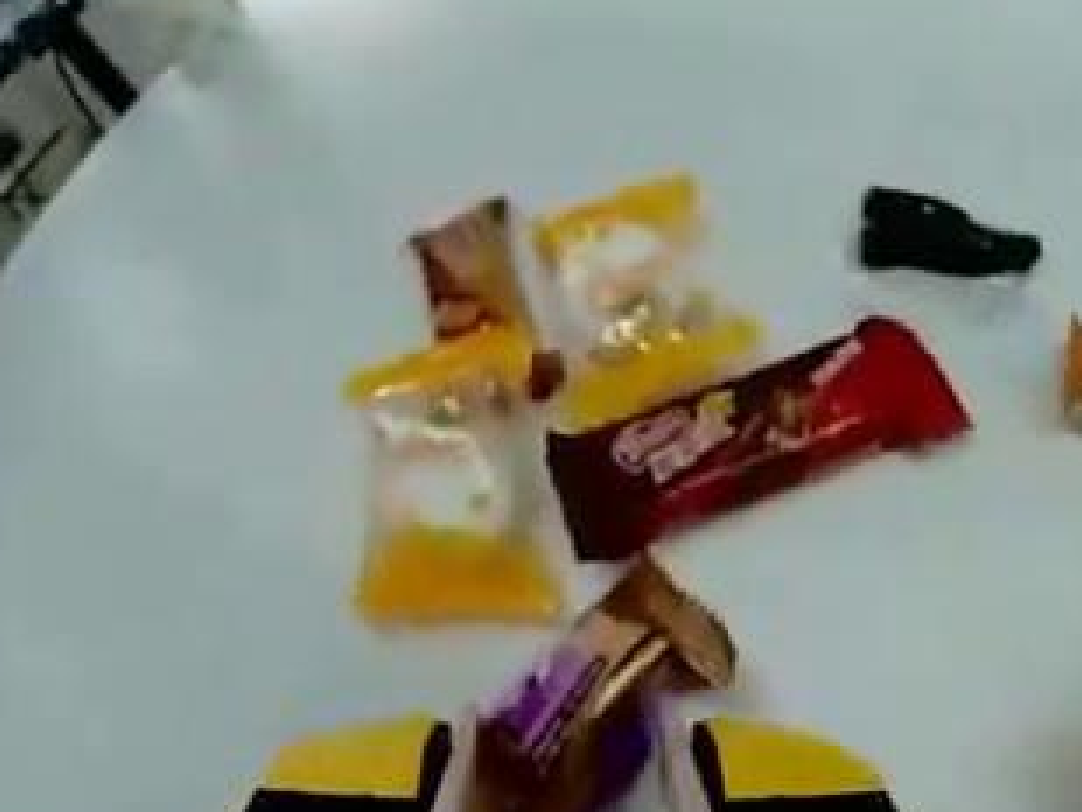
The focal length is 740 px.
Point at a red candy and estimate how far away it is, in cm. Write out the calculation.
Location: (751, 439)
Edge pixels: (734, 379), (775, 491)
Span in the image = sqrt((775 - 734)^2 + (491 - 379)^2) = 119 px
True span: about 2.7 cm
Depth = focal length * true span / span in the image = 740 * 2.7 / 119 = 16.8 cm
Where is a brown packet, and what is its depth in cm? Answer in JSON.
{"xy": [565, 740], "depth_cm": 12.1}
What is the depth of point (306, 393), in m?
0.229
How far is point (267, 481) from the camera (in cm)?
21.5
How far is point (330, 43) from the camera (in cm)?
37.3
